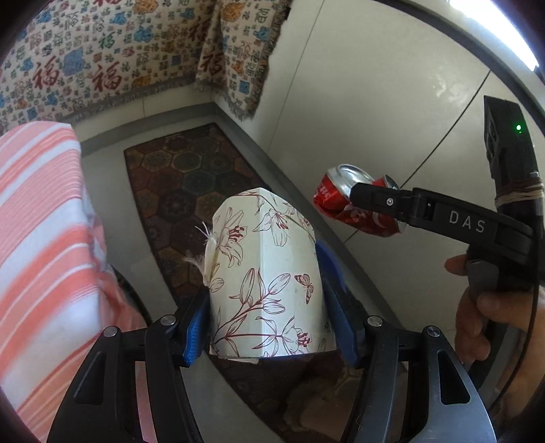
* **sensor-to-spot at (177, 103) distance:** 78.5 centimetres
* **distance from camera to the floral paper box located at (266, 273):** 8.6 centimetres
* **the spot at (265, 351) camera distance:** 6.9 centimetres
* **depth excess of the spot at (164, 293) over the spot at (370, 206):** 39.2 centimetres
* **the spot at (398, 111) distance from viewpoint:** 33.3 centimetres
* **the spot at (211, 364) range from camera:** 44.3 centimetres
